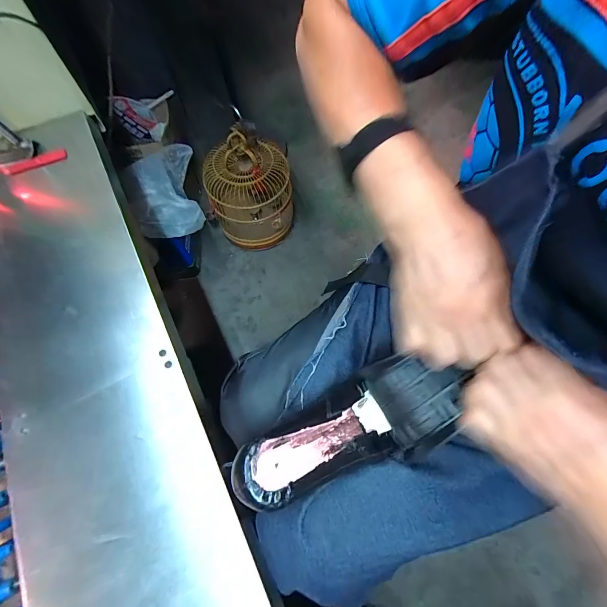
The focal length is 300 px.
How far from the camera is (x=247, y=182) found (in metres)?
1.091

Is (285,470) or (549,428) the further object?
(285,470)

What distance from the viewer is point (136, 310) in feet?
1.492

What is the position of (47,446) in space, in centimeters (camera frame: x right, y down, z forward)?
(-32.8, 18.3, 37.8)

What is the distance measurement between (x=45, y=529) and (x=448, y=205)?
0.546 m

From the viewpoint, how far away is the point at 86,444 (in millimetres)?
380

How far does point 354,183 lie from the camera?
26.5 cm

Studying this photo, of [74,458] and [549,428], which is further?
[74,458]

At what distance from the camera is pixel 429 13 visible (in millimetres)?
194

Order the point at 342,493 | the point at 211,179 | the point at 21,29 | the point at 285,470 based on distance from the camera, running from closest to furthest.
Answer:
the point at 285,470, the point at 342,493, the point at 21,29, the point at 211,179

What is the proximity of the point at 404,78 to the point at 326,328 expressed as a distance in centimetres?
27.1

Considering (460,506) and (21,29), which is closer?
(460,506)

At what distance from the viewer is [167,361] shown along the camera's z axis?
16.52 inches

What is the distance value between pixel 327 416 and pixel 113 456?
0.282 meters

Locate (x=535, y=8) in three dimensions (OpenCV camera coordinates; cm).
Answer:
(11.6, -14.8, 14.8)

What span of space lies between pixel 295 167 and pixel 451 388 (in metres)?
1.513

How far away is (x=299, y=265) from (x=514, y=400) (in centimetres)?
121.4

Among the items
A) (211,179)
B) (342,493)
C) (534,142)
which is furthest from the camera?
(211,179)

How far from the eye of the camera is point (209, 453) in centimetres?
37.5

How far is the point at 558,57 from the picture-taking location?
0.499 ft

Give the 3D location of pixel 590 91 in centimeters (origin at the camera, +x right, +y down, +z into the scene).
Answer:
(14.6, -10.8, 15.0)

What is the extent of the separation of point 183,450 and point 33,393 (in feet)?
0.747

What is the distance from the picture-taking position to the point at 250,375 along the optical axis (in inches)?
16.04
